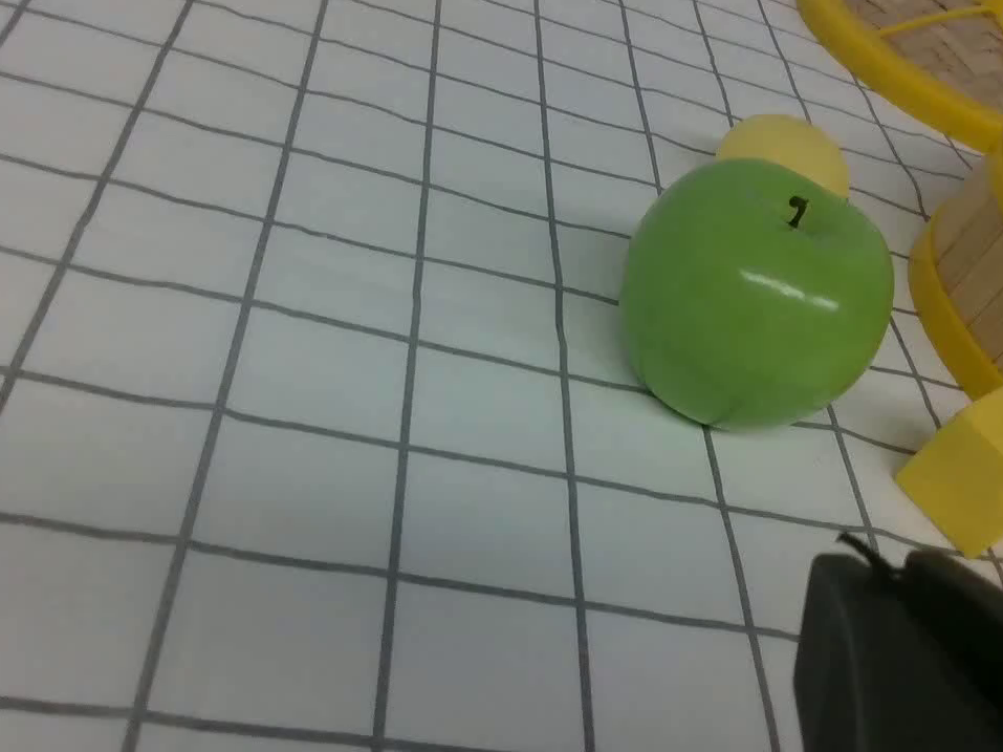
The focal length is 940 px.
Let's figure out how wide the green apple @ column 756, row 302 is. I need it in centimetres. ~7.5 cm.
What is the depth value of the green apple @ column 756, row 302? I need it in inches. ~9.8 in.
